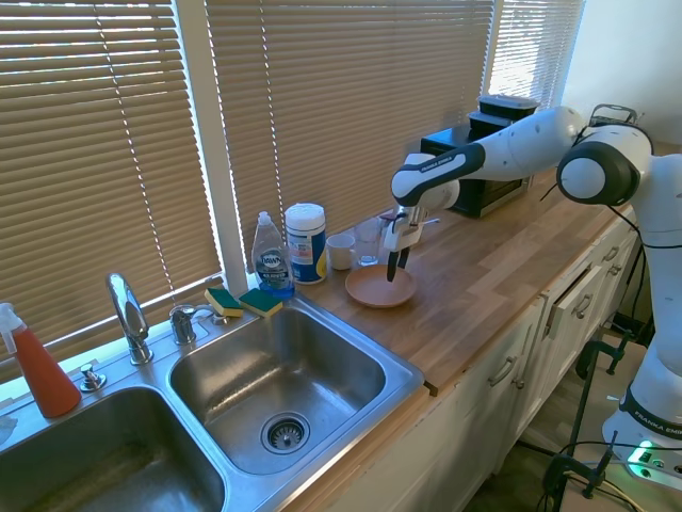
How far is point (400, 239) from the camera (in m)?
1.106
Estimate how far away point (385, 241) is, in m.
1.100
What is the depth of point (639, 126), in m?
0.754
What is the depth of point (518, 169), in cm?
84.0
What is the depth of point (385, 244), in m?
1.102
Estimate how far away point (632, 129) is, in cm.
73.0
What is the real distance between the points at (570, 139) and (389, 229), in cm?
46.1
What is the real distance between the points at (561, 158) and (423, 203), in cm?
30.9
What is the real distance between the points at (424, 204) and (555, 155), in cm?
30.9
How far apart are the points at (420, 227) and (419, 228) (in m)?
0.007
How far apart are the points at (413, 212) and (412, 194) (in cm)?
14.6
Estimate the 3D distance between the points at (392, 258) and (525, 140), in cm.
46.1
